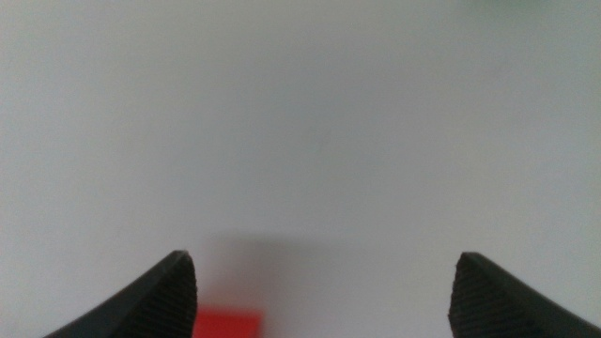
Input: Estimate the camera's range to the surface at (117, 78). Measure in millimeters. Roughly is fine.
Output: about 280 millimeters
Input: Distance of the surface at (58, 265) from the lens, in millimeters? Roughly is fine.
Output: about 284 millimeters
Input: What distance separates the surface at (210, 221) from the camera, in millimeters? Roughly is fine.
Output: about 270 millimeters
Input: Need depth of the surface at (577, 275) from the camera. Measure in millimeters. Roughly is fine.
Output: about 240 millimeters
